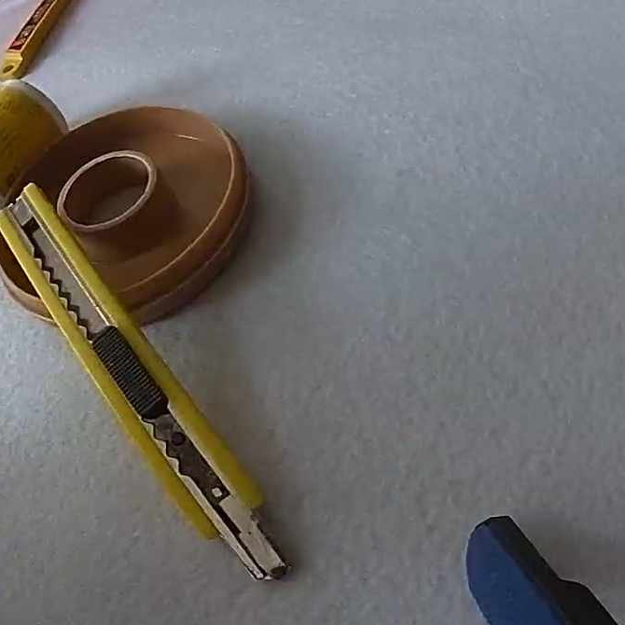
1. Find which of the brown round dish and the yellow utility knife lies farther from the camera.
The brown round dish.
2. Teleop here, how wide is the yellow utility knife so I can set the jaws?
0.7 in.
